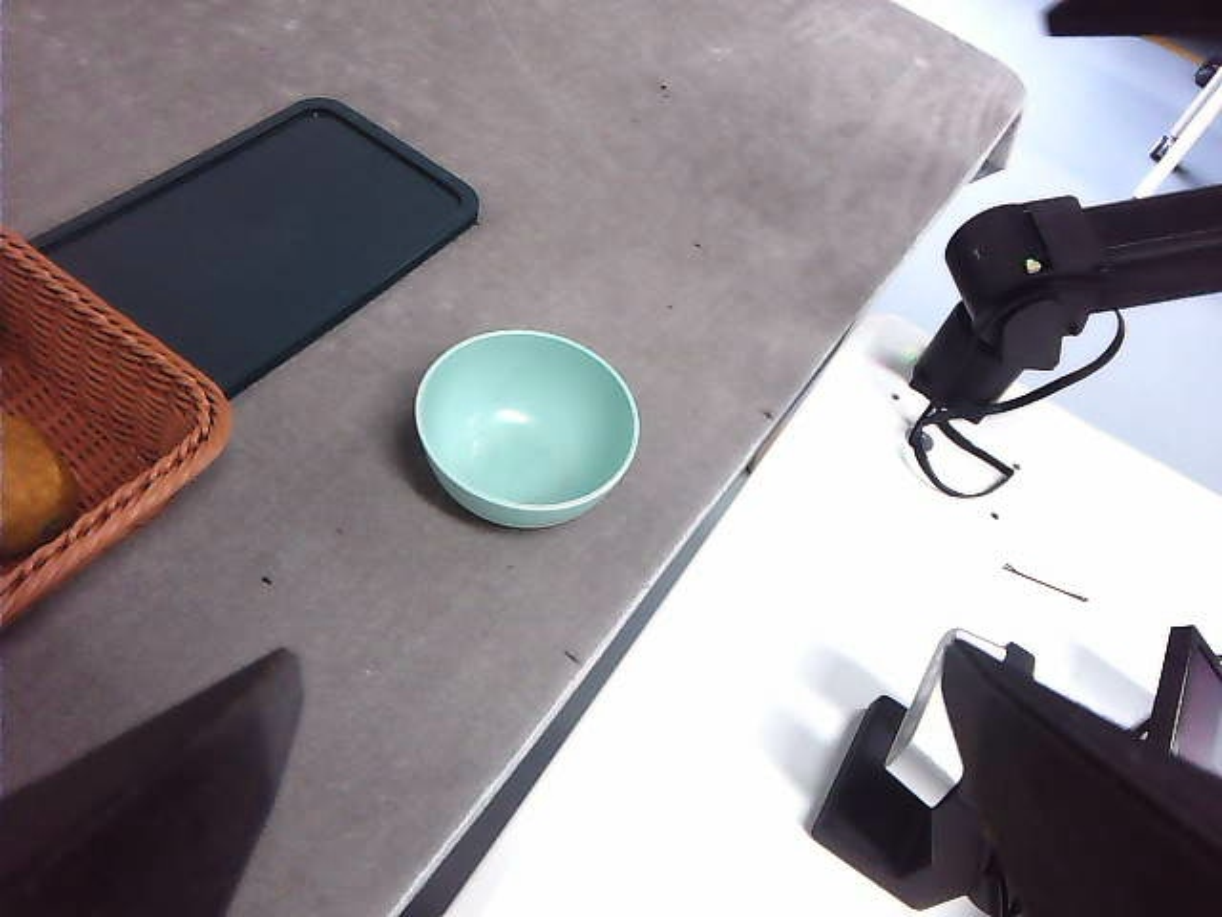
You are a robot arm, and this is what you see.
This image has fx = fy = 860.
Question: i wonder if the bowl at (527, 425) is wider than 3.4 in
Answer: Yes.

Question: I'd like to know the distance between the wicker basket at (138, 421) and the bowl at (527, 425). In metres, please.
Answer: 0.204 m.

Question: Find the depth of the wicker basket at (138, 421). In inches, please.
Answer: 17.4 in.

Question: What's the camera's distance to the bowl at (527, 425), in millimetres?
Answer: 522 mm.

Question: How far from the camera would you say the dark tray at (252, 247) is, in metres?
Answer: 0.555 m.

